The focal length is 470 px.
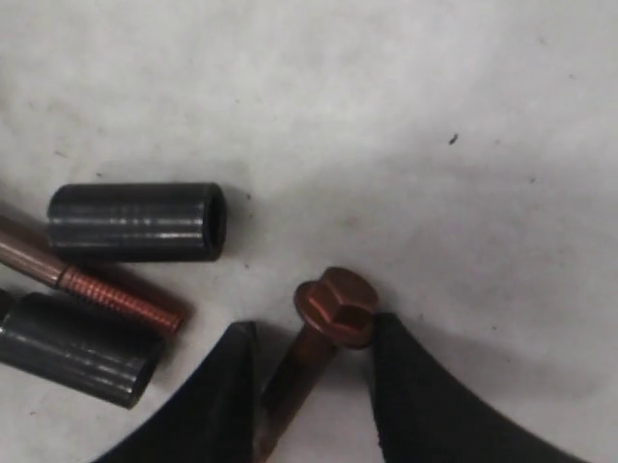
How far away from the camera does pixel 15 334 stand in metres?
0.106

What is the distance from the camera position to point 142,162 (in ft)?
0.341

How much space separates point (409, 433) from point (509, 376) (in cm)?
4.1

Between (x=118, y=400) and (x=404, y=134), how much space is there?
87 millimetres

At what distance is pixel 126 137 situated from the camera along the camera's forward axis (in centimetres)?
10.2

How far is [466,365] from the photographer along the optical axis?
117mm

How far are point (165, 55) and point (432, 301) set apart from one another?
8.0 centimetres

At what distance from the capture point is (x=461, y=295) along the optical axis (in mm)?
111

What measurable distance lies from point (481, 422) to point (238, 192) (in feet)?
0.212

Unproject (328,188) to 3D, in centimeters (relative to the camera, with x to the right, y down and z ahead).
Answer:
(0.3, -0.5, 10.4)

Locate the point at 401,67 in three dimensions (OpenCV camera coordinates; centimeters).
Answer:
(1.8, -2.9, 9.6)

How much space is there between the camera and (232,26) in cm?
9.5

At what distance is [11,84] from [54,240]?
0.111 ft

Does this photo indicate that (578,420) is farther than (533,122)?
Yes

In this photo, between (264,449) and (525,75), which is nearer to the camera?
(525,75)

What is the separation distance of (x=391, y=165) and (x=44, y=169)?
7.6 centimetres

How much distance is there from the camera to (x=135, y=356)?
10.9cm

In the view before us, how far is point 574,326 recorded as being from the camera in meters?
0.113

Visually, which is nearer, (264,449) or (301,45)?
(301,45)

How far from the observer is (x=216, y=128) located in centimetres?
10.1

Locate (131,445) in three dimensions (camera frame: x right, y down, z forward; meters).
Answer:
(-0.027, 0.035, 0.072)
